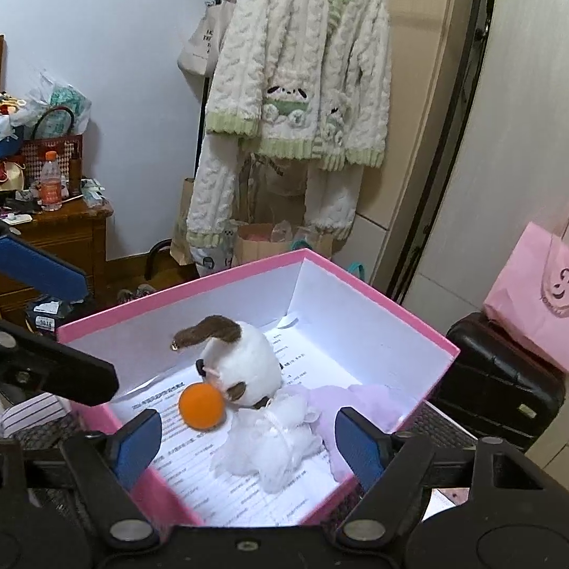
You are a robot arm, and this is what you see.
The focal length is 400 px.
[INFO] the orange ball located at 200,401 grip opening: 4 cm
[INFO] camera depth of the pink bag located at 553,301: 72 cm
[INFO] the black suitcase located at 497,389 or the orange ball located at 200,401 farther away: the black suitcase
